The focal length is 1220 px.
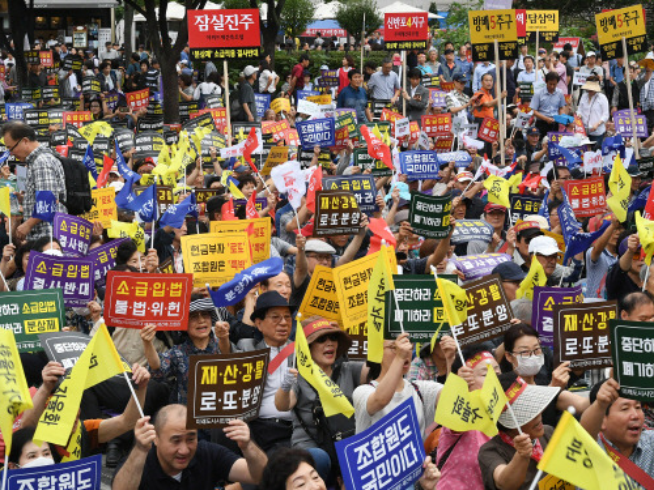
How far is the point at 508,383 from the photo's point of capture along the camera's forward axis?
6309mm

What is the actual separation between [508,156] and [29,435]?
12.9m

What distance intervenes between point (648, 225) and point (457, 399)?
4069mm

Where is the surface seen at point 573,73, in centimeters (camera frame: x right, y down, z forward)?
(488, -339, 2418)

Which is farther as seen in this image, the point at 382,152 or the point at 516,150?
the point at 516,150

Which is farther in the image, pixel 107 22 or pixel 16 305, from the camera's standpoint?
pixel 107 22

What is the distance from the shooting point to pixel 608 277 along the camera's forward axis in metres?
9.51

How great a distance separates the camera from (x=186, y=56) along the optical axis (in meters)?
33.7

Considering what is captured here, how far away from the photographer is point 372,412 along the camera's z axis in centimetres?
635

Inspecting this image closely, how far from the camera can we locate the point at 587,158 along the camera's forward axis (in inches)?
562

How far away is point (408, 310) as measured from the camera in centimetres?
723

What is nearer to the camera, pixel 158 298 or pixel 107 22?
pixel 158 298

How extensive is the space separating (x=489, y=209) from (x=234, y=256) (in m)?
3.63

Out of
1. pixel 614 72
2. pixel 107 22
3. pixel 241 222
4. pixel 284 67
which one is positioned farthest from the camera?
pixel 107 22

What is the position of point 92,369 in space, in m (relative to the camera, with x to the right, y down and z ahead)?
(-1.18, 0.63, 6.19)

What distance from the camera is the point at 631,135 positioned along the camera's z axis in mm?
17292

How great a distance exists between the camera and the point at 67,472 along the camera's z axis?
569 cm

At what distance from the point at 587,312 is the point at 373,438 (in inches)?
83.8

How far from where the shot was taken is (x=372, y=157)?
1429 cm

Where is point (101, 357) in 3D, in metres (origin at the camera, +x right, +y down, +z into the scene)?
(-1.14, 0.57, 6.20)

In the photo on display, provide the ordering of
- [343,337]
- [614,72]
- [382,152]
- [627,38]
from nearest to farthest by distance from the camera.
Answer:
1. [343,337]
2. [382,152]
3. [627,38]
4. [614,72]

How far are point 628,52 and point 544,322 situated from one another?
34.1 feet

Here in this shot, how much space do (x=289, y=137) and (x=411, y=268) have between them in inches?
263
